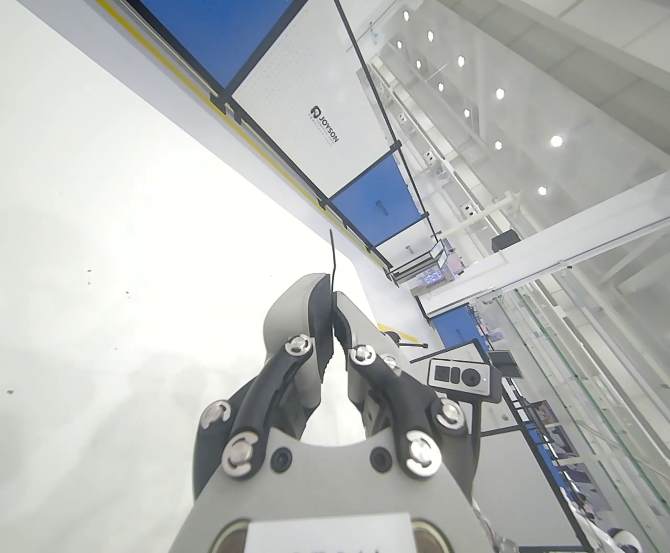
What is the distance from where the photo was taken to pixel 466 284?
3.490m

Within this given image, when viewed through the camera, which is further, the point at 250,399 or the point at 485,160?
the point at 485,160

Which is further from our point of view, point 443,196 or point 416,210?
point 443,196

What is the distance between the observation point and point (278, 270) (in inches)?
16.06

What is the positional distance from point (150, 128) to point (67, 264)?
9.58 inches

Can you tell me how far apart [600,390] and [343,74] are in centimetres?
541.7

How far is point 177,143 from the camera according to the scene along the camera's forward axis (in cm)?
34.1

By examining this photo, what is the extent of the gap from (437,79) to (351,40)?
410.9 cm

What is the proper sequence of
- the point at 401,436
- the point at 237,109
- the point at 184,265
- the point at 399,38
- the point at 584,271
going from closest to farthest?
the point at 401,436 → the point at 184,265 → the point at 237,109 → the point at 584,271 → the point at 399,38

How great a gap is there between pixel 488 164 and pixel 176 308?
573.8 cm

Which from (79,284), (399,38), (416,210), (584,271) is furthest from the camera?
(399,38)

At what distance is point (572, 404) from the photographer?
3.734 meters

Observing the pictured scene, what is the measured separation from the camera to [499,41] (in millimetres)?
3343

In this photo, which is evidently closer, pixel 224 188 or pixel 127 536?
pixel 127 536

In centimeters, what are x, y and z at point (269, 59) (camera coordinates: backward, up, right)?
(-166.8, 166.5, -45.1)

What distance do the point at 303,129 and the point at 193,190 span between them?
216.3cm

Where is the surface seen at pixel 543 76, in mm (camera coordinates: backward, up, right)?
(-2973, 2840, 2768)

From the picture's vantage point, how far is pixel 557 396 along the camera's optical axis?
12.366ft

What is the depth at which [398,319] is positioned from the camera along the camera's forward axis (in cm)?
297.3

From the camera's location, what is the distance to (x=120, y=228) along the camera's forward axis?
22.0 centimetres

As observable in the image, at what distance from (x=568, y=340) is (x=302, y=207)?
15.228ft

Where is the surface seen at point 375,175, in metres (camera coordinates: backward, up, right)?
(-2.452, 1.220, 0.450)

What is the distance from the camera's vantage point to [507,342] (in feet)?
13.270
